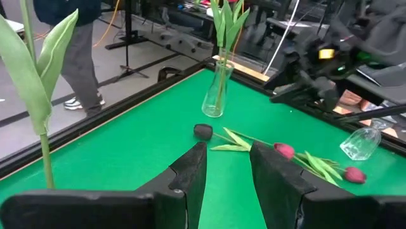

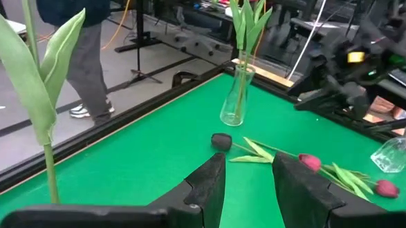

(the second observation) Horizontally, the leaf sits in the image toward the left.
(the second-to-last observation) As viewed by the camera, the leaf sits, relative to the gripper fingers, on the left.
